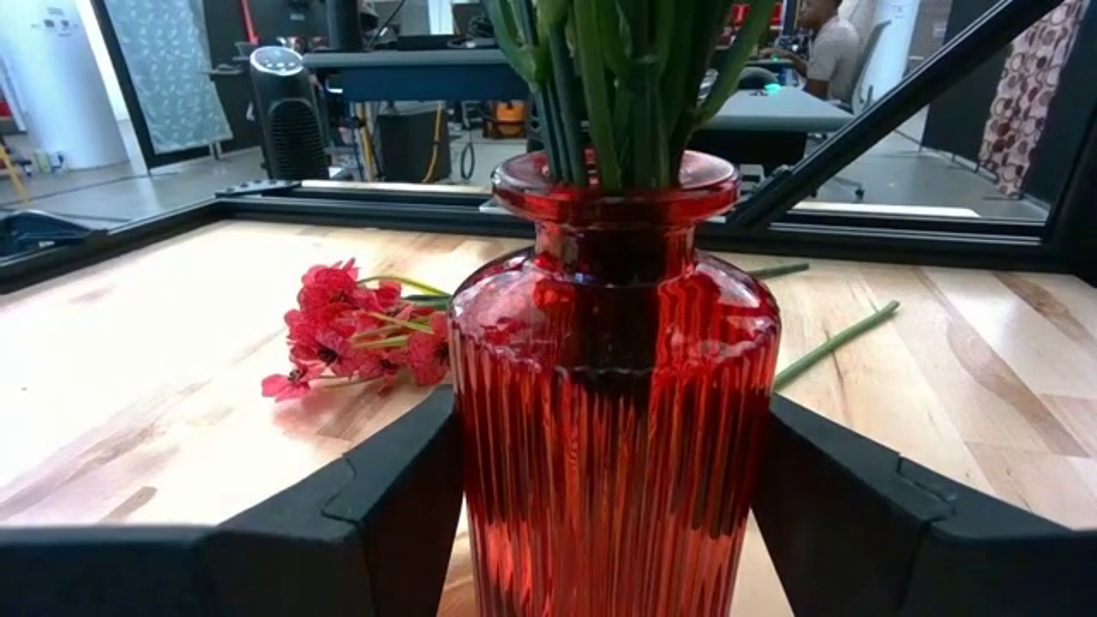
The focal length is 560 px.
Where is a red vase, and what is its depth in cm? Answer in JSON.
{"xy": [614, 335], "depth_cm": 7.5}
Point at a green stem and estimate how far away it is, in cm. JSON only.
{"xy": [878, 317], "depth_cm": 32.4}
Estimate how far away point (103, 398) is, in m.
0.267
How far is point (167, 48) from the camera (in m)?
4.678
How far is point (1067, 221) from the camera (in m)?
0.373
